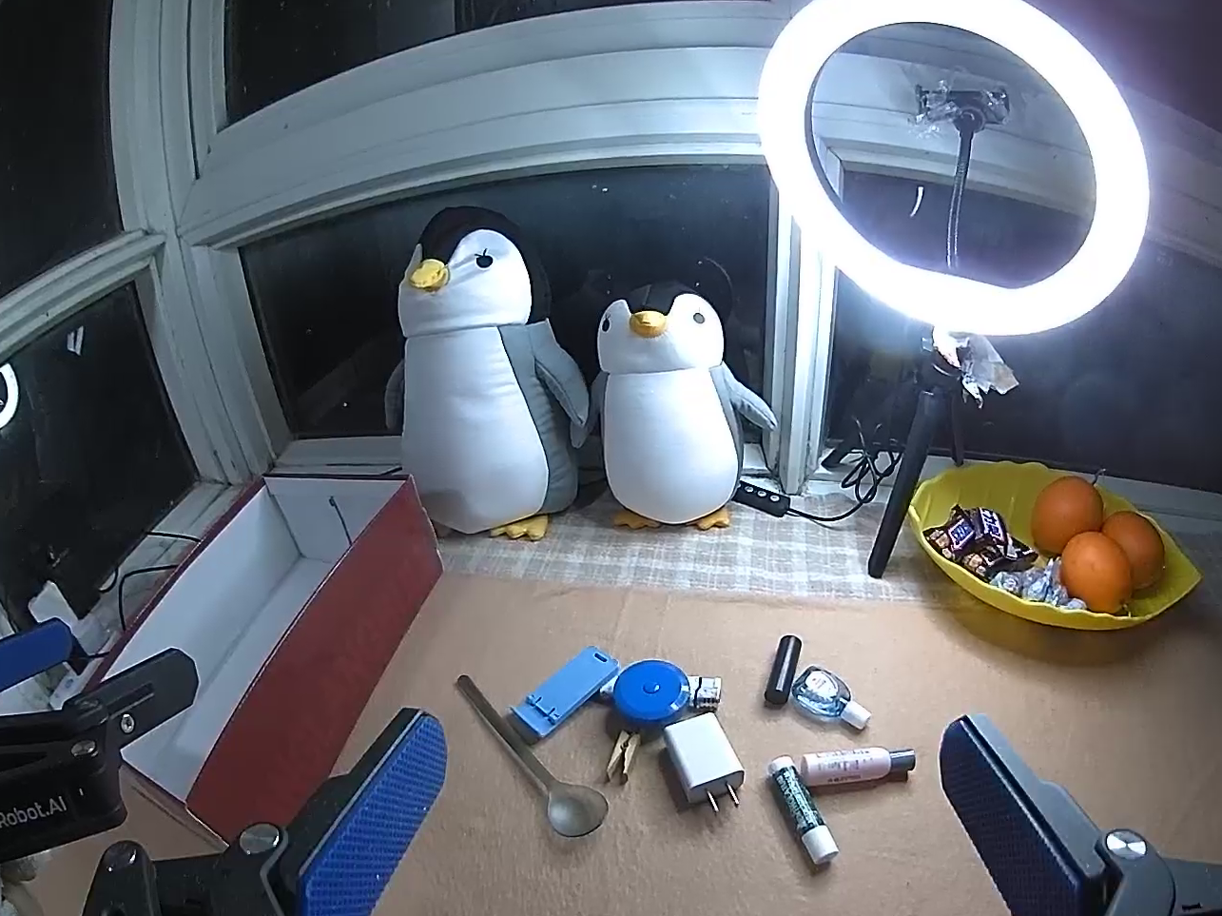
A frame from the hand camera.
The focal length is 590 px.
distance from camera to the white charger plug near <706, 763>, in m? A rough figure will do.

0.33m

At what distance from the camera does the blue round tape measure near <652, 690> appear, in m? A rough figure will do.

0.37m

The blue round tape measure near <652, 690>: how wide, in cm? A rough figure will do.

5cm

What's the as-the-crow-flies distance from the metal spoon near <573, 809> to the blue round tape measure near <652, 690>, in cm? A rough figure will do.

9cm

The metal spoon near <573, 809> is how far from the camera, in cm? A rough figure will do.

32cm

